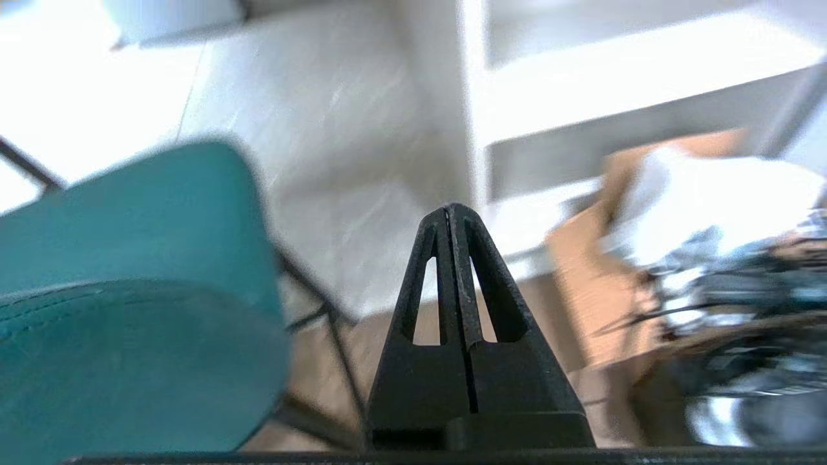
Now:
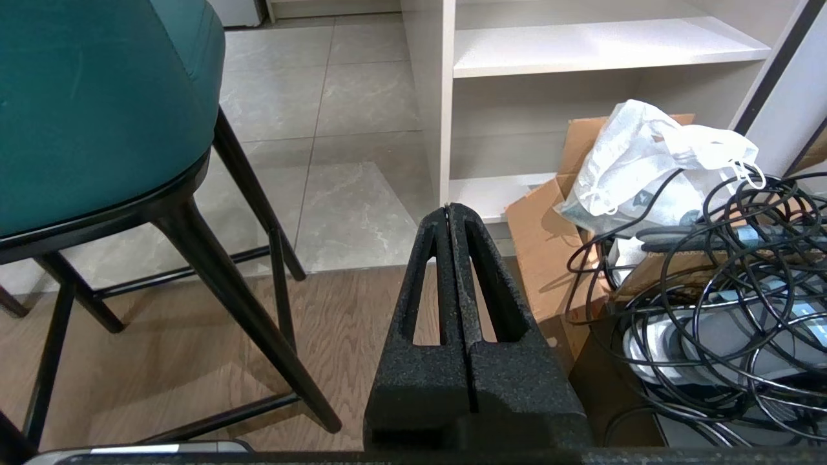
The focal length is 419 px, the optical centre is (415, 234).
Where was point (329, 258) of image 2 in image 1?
[375, 297]
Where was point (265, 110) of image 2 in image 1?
[276, 131]
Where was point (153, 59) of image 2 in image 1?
[248, 347]
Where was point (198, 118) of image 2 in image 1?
[283, 344]
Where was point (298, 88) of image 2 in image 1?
[303, 98]
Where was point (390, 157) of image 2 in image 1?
[413, 170]
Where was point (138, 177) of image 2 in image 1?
[248, 425]
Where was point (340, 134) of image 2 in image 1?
[357, 148]
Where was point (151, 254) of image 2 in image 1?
hidden
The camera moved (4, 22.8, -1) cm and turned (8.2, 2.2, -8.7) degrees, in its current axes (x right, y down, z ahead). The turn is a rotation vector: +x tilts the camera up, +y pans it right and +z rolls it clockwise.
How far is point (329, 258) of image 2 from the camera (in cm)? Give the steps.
Match in image 1: (375, 297)
Lens distortion: small
Corrected for the turn = (375, 297) rotated by (-8.2, -2.2, 8.7) degrees = (343, 352)
Shift in y = 352 - 258 = 94 px
Pixels from centre = 352 - 234 = 118 px
Depth = (focal length * move down - pixels from centre * move ahead) / shift = (419 * 22.8 - 118 * (-1)) / 94 = (9553.2 - (-118)) / 94 = 9671.2 / 94 = 102.9 cm
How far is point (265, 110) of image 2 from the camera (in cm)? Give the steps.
Match in image 1: (276, 131)
Lens distortion: small
Corrected for the turn = (276, 131) rotated by (-8.2, -2.2, 8.7) degrees = (275, 171)
Shift in y = 171 - 110 = 61 px
Pixels from centre = 171 - 234 = -63 px
Depth = (focal length * move down - pixels from centre * move ahead) / shift = (419 * 22.8 - (-63) * (-1)) / 61 = (9553.2 - 63) / 61 = 9490.2 / 61 = 155.6 cm
